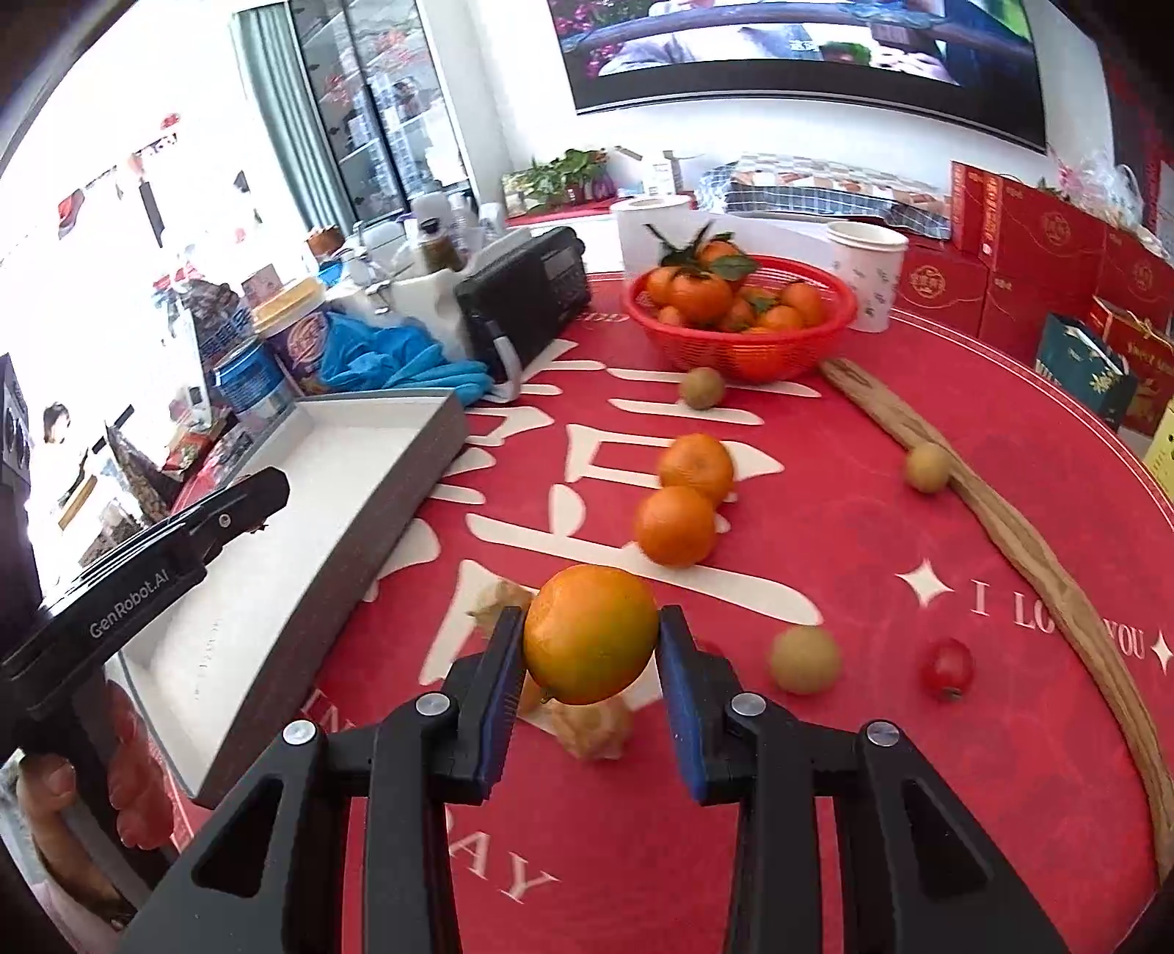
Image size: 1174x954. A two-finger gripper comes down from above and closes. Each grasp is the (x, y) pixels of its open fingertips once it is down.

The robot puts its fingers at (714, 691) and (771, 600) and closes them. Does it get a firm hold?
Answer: No

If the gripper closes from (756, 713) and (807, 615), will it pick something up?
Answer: Yes

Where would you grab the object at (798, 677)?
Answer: [[768, 715], [826, 628]]

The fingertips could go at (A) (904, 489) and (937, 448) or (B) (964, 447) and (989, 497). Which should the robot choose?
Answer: A

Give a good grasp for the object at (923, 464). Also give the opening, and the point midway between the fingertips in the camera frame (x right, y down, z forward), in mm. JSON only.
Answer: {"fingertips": [[878, 463], [971, 478]], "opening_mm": 58, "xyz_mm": [177, -17, 190]}

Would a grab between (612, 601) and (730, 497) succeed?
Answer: Yes

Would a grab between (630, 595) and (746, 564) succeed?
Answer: No

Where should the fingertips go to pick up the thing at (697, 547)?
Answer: [[620, 560], [730, 530]]

